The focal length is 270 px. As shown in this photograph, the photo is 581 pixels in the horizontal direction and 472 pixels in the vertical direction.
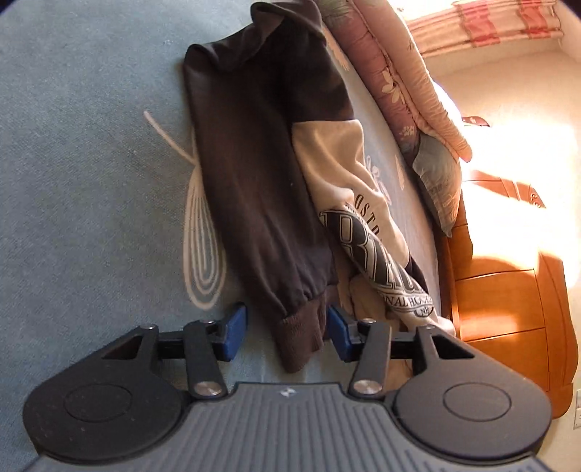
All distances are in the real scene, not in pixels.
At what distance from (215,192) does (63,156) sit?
0.290ft

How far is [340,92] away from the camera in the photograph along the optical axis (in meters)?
0.206

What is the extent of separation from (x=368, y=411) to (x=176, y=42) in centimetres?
23.2

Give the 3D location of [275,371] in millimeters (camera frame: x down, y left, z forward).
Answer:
(84, 9, 166)

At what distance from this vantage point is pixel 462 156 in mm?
918

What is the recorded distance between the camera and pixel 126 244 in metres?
0.107

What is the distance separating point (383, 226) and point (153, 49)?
11.54 inches

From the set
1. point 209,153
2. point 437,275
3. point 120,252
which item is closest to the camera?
point 120,252

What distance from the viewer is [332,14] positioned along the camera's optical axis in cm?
55.5

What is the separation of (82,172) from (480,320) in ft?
3.732

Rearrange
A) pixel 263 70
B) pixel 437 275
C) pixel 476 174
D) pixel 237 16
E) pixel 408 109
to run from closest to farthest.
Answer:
pixel 263 70
pixel 237 16
pixel 408 109
pixel 437 275
pixel 476 174

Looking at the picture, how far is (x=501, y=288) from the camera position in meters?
0.821

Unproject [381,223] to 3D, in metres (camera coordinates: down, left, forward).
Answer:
(-0.026, -0.110, 0.305)

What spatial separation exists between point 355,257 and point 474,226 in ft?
3.632

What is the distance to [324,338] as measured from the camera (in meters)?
0.217

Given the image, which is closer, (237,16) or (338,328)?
(338,328)

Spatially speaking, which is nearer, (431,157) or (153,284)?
(153,284)

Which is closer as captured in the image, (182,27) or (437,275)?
(182,27)

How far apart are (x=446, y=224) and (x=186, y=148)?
3.772ft

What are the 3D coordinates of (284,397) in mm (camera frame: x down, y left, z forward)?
(36, 1, 58)

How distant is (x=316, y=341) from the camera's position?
0.182 meters

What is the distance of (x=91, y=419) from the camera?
0.133 feet

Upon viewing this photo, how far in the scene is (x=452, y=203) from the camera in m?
0.957
